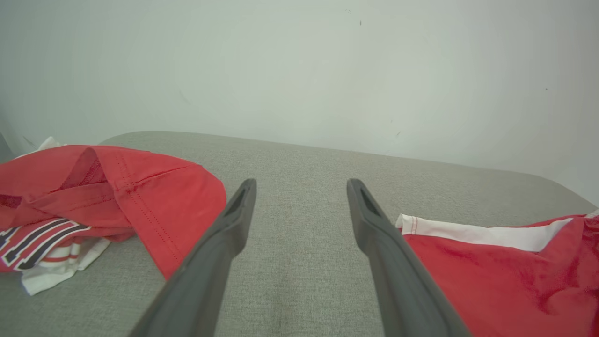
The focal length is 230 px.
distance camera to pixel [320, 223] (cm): 26.0
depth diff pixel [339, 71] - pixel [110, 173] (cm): 35.3
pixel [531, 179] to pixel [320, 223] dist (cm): 57.0
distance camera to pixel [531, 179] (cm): 50.2
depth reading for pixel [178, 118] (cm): 58.4
